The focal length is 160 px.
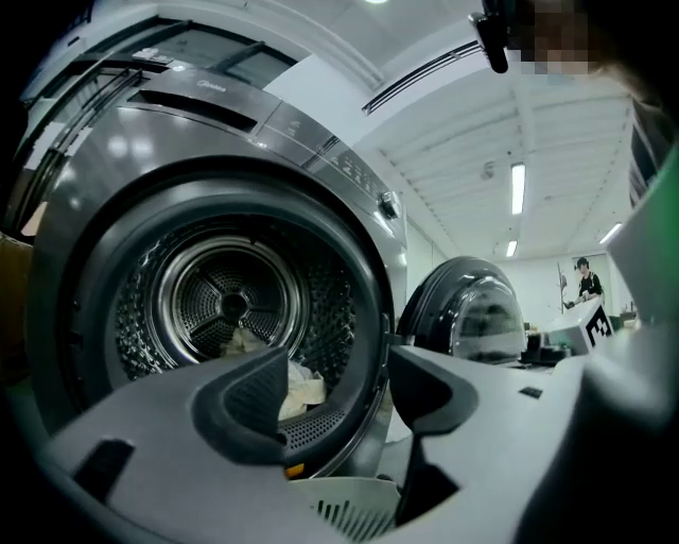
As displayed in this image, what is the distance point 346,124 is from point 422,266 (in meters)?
2.724

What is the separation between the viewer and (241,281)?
53.6 cm

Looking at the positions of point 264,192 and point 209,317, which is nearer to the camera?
point 264,192

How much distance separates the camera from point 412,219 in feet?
9.166

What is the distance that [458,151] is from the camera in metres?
1.524

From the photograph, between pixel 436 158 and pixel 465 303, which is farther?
pixel 436 158

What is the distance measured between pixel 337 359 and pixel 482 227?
4.333 meters

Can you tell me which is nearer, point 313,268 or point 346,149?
point 346,149

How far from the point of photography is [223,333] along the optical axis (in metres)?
0.470

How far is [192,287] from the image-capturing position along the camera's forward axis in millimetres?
420

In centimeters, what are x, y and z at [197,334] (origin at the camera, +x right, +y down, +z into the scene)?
(-47.8, 21.3, 41.2)

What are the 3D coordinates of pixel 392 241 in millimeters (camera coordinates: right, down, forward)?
(108, -61, 320)

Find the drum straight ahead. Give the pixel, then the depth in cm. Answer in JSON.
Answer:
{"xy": [345, 381], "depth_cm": 29.5}

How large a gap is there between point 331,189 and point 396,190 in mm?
2527

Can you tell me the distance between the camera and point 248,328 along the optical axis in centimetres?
53.3

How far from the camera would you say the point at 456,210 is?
8.921 ft

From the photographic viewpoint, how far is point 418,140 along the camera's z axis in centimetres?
158.9

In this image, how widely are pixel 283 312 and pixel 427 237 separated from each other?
3.604 metres
